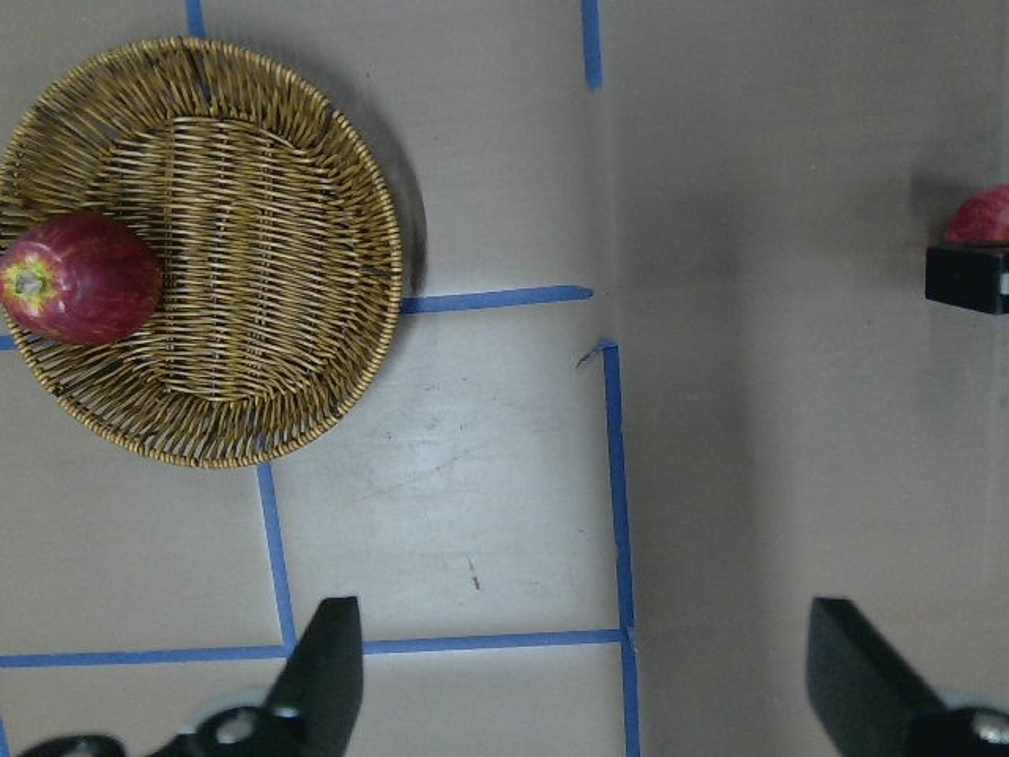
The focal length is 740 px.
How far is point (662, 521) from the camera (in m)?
0.484
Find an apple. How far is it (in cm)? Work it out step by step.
Location: (79, 276)
Opposite edges: (81, 213), (81, 343)
Apparent span = 343 - 213 = 130 px
Physical span: about 7.2 cm
Depth = focal length * physical span / apparent span = 740 * 7.2 / 130 = 41.0 cm
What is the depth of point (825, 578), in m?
0.485
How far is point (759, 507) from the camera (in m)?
0.479
